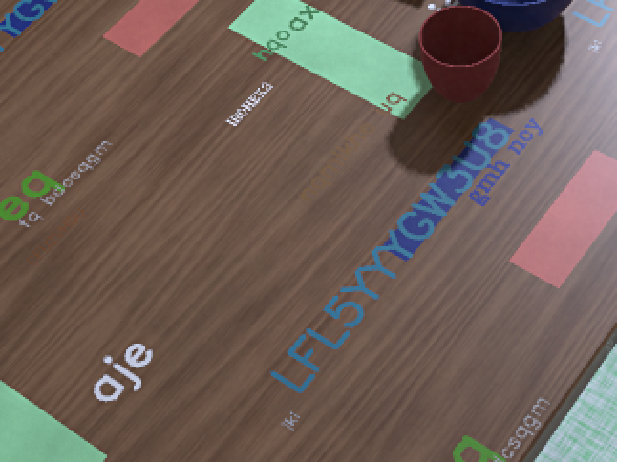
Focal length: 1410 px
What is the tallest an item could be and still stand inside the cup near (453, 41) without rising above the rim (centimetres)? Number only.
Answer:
4.5
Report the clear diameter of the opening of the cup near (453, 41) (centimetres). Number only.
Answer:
5.5
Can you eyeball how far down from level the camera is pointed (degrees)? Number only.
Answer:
55
